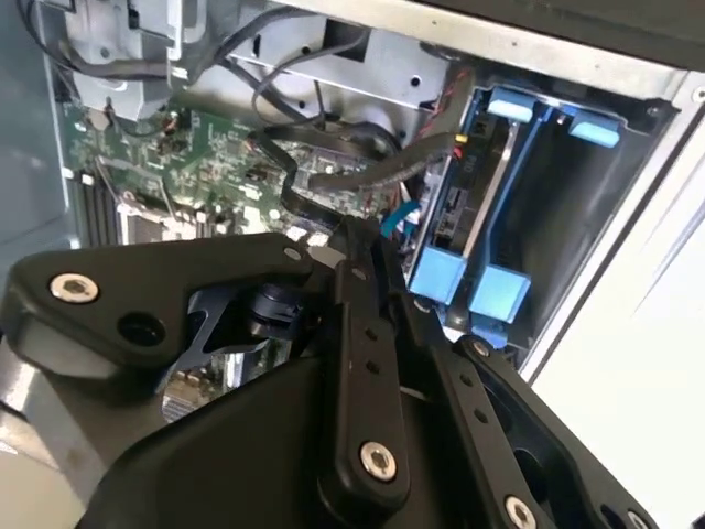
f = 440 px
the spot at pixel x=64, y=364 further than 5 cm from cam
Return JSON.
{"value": true}
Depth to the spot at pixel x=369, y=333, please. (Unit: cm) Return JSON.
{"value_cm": 9.5}
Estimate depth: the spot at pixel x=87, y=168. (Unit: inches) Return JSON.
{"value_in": 16.0}
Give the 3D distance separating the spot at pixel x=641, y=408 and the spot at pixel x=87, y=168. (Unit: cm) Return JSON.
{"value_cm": 55.8}
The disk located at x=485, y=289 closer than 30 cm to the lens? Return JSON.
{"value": true}
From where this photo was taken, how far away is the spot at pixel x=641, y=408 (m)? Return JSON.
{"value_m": 0.393}
